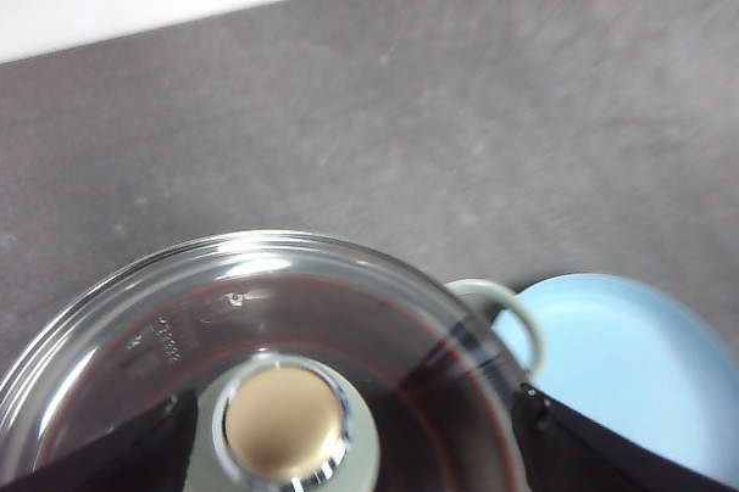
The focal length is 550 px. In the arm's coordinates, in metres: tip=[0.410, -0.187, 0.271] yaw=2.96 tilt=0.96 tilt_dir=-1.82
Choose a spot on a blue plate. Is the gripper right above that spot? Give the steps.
Blue plate: at (634, 362)
Spot straight below the gripper: (338, 481)
Error right in the image ≈ 0.241 m
Error up in the image ≈ 0.146 m
Image right, in the arm's axes = (cos(yaw), sin(yaw)) = (cos(2.96), sin(2.96)) = (-0.984, 0.181)
Image up, in the arm's axes = (-sin(yaw), cos(yaw)) = (-0.181, -0.984)
Move = error right × image right + error up × image up = 0.241 × (-0.984, 0.181) + 0.146 × (-0.181, -0.984) = (-0.264, -0.100) m
Goal = tip + move = (0.410, -0.187) + (-0.264, -0.100) = (0.146, -0.287) m
Length of the move = √((-0.264)² + (-0.100)²) = 0.282 m
Lined up (within 0.02 m)? 0.282 ≥ 0.02, so no
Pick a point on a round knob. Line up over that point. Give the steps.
Round knob: at (284, 413)
Spot straight below the gripper: (338, 481)
Error right in the image ≈ -0.019 m
Error up in the image ≈ 0.020 m
Image right, in the arm's axes = (cos(yaw), sin(yaw)) = (cos(2.96), sin(2.96)) = (-0.984, 0.181)
Image up, in the arm's axes = (-sin(yaw), cos(yaw)) = (-0.181, -0.984)
Move = error right × image right + error up × image up = -0.019 × (-0.984, 0.181) + 0.020 × (-0.181, -0.984) = (0.015, -0.023) m
Goal = tip + move = (0.410, -0.187) + (0.015, -0.023) = (0.425, -0.210) m
Length of the move = √(0.015² + (-0.023)²) = 0.027 m
Lined up before moving (within 0.02 m)? 0.027 ≥ 0.02, so no
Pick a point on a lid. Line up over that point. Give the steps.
Lid: at (350, 329)
Spot straight below the gripper: (338, 481)
Error right in the image ≈ 0.010 m
Error up in the image ≈ 0.096 m
Image right, in the arm's axes = (cos(yaw), sin(yaw)) = (cos(2.96), sin(2.96)) = (-0.984, 0.181)
Image up, in the arm's axes = (-sin(yaw), cos(yaw)) = (-0.181, -0.984)
Move = error right × image right + error up × image up = 0.010 × (-0.984, 0.181) + 0.096 × (-0.181, -0.984) = (-0.027, -0.093) m
Goal = tip + move = (0.410, -0.187) + (-0.027, -0.093) = (0.383, -0.280) m
Length of the move = √((-0.027)² + (-0.093)²) = 0.097 m
Lined up before moving (within 0.02 m)? 0.097 ≥ 0.02, so no
